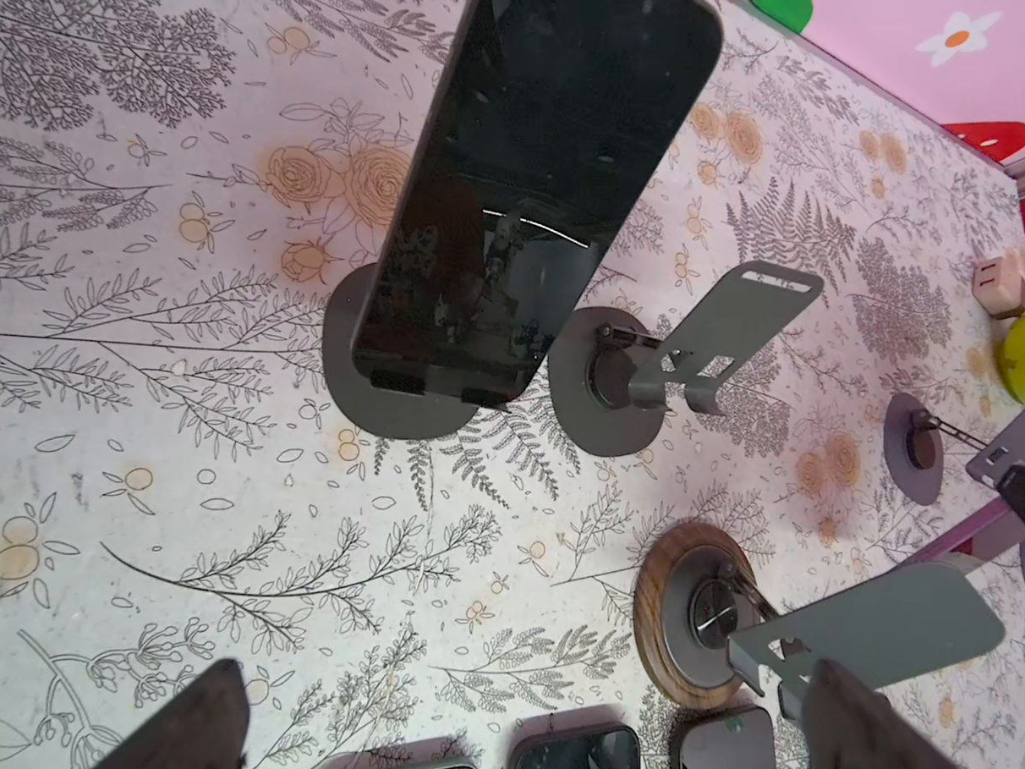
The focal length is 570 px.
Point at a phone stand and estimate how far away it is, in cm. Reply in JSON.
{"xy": [611, 366], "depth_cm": 32.8}
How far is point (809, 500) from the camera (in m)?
0.398
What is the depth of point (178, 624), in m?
0.217
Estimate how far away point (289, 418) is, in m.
0.248
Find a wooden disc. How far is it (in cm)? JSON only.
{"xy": [690, 535], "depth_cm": 33.3}
